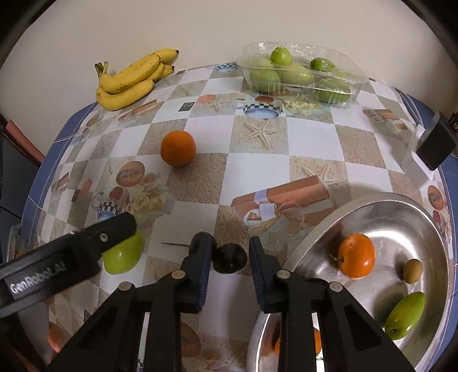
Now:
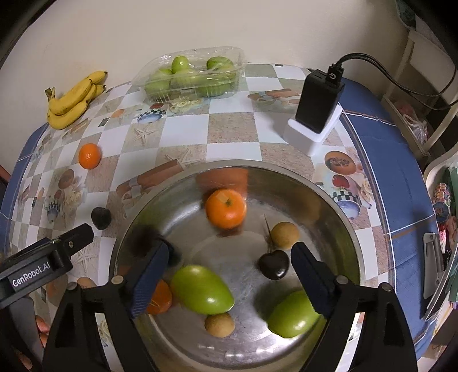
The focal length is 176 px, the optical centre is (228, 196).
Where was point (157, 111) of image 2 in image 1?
[269, 106]
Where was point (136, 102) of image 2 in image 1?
[229, 89]
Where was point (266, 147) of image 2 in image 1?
[393, 176]
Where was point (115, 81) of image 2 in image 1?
[188, 64]
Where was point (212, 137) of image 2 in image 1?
[348, 154]
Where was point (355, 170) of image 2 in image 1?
[443, 206]
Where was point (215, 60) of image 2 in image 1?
[321, 62]
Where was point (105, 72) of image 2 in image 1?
[176, 51]
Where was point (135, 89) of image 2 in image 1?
[222, 75]
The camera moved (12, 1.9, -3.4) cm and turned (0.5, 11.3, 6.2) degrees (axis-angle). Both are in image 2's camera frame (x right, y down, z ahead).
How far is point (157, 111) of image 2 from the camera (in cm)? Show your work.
In image 1: (269, 106)
Lens distortion: too large to triangulate
Estimated depth ≈ 25.5 cm
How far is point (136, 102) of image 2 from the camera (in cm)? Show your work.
In image 1: (229, 89)
Lens distortion: too large to triangulate
Estimated depth ≈ 27.9 cm
